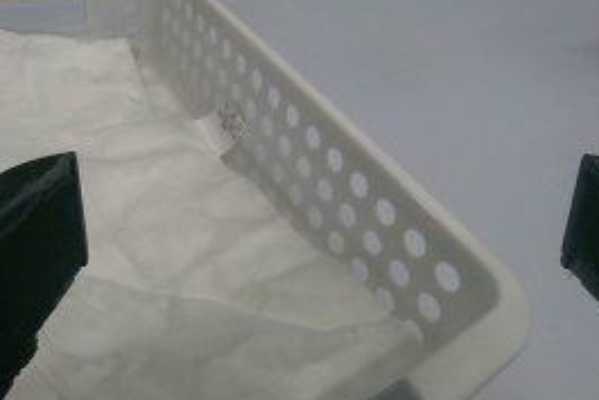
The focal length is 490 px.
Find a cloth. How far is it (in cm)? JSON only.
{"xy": [211, 315], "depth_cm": 17.1}
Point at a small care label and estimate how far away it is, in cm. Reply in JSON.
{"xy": [222, 125], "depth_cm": 24.1}
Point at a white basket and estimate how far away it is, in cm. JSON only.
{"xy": [351, 200], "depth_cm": 17.6}
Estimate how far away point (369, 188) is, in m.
0.167
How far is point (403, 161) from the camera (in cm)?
28.3
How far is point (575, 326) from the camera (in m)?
0.211
